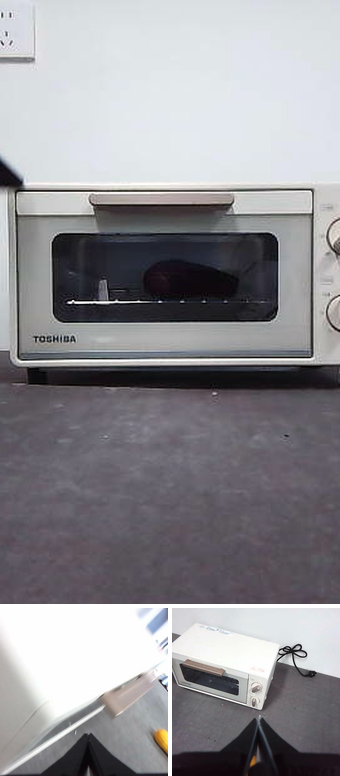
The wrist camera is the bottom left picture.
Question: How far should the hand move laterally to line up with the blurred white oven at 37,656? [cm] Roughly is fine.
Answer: 4 centimeters to the left

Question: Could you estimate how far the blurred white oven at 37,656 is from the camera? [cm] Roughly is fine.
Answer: 13 centimeters

